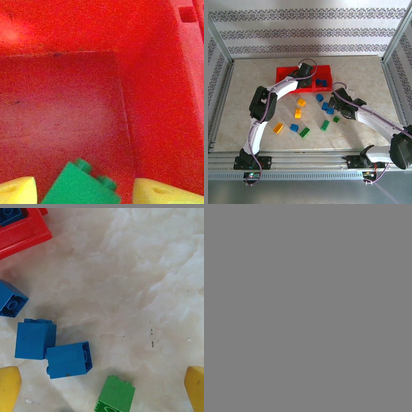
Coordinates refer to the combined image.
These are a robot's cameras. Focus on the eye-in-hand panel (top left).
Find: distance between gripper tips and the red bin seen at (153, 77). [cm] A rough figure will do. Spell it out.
Six centimetres
